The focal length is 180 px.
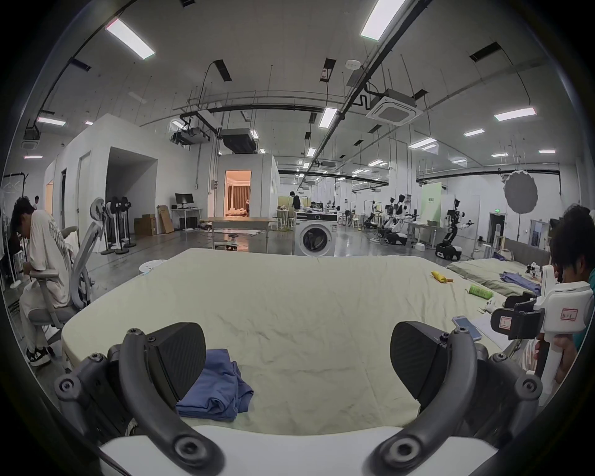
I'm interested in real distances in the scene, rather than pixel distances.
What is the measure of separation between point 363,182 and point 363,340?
27.973 feet

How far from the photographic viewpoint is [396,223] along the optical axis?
4.993 m

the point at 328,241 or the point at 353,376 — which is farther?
the point at 328,241

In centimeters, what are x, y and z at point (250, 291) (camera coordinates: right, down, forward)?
(-19.8, 22.2, 69.8)

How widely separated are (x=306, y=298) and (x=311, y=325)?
17.0cm

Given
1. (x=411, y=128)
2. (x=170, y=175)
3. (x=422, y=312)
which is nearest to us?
(x=422, y=312)

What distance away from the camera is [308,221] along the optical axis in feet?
7.888

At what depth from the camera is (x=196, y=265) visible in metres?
0.901

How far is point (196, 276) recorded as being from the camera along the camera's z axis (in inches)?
29.78

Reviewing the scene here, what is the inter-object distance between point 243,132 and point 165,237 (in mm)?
4206

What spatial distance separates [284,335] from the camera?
1.499ft

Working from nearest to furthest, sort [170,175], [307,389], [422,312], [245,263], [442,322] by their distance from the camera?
[307,389]
[442,322]
[422,312]
[245,263]
[170,175]

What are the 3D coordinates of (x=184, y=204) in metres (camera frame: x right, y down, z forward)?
(-4.108, -1.229, 5.450)

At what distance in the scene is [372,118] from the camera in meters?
3.410

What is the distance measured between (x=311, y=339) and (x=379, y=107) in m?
4.379

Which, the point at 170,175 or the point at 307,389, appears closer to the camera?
the point at 307,389

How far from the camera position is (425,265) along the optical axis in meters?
1.116

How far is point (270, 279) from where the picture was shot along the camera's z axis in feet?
2.754

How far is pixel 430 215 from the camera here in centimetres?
467.0

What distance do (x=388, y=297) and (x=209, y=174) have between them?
284.03 inches

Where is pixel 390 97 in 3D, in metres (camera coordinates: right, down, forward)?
(1.894, -2.875, 2.474)

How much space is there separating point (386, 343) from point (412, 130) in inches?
374.83

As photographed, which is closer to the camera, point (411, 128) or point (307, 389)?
point (307, 389)
